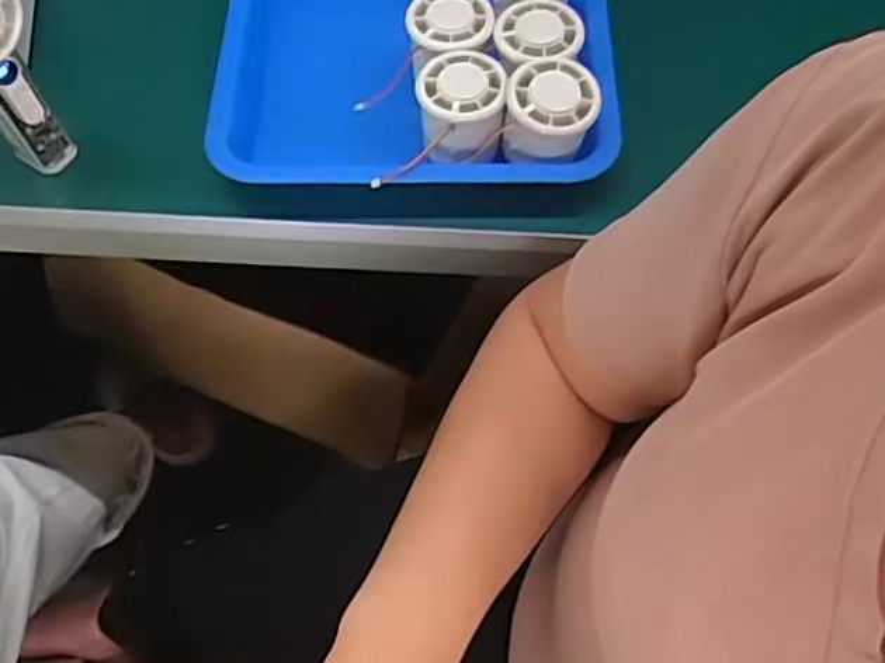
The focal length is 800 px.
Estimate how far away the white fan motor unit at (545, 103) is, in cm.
50.4
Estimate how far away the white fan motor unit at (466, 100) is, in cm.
51.3
